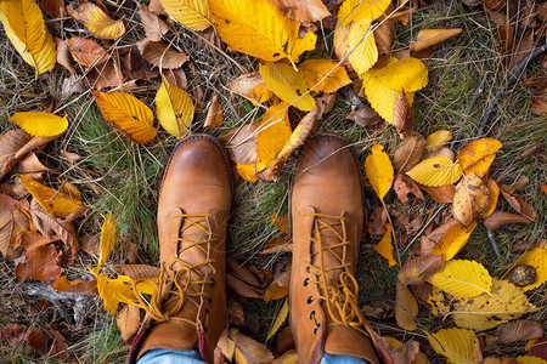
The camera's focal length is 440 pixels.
By my estimate, the fallen yellow leaf at (272,134) is 57.3 centimetres from the camera.
Measured in 3D, the distance from the brown dried leaf at (56,228) to the orange leaf at (128,115) is 19.6 centimetres.
Going straight from the curled dry leaf at (298,137) to the boot lace at (333,279) covers 19.5 centimetres.
